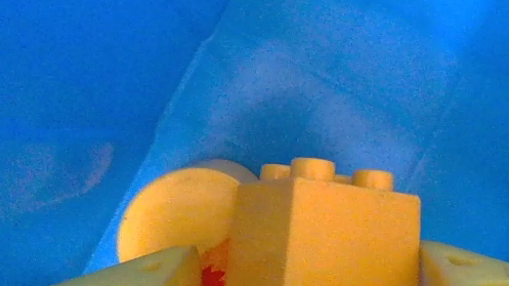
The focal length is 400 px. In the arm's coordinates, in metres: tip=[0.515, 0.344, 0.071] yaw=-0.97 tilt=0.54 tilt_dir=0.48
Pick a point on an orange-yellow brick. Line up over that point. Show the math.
Orange-yellow brick: at (325, 266)
Spot straight below the gripper: (305, 262)
Error right in the image ≈ 0.001 m
Error up in the image ≈ 0.004 m
Image right, in the arm's axes = (cos(yaw), sin(yaw)) = (cos(-0.97), sin(-0.97)) = (0.565, -0.825)
Image up, in the arm's axes = (-sin(yaw), cos(yaw)) = (0.825, 0.565)
Move = error right · image right + error up · image up = 0.001 · (0.565, -0.825) + 0.004 · (0.825, 0.565) = (0.004, 0.001) m
New position = tip + move = (0.515, 0.344) + (0.004, 0.001) = (0.519, 0.345) m
Distance to move = √(0.004² + 0.001²) = 0.004 m
Lined up before moving (within 0.02 m)? 0.004 < 0.02, so yes
